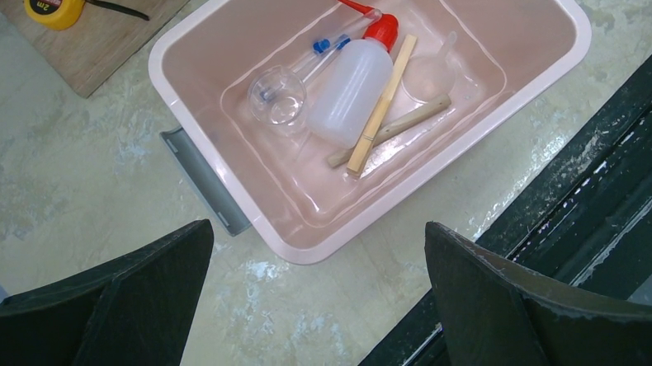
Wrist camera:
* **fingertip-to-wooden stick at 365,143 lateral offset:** 3.9 cm to the right
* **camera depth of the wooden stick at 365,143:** 37.3 cm
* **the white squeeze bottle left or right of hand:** Right
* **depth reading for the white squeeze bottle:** 35.8 cm
